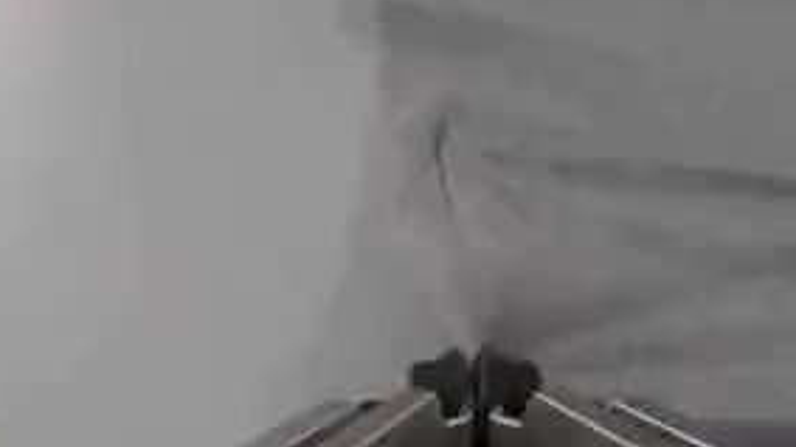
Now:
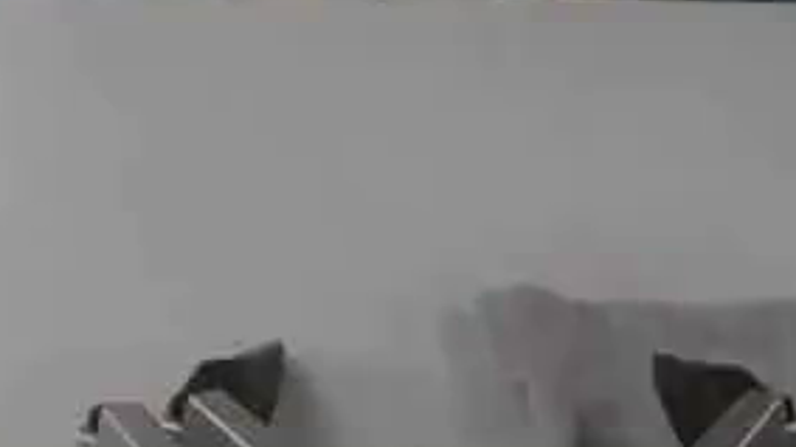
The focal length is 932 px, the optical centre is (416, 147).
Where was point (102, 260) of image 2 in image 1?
out of view
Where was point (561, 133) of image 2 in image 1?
out of view
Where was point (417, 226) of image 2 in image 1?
out of view
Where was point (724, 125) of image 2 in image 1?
out of view
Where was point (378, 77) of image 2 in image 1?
out of view
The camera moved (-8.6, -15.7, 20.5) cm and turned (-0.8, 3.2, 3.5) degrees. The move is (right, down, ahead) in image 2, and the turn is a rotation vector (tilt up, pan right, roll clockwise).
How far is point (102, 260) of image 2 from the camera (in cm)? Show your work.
Match in image 1: out of view, so can't triangulate
Depth ≈ 25.3 cm
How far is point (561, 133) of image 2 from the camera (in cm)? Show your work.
Match in image 1: out of view, so can't triangulate
Depth ≈ 33.2 cm
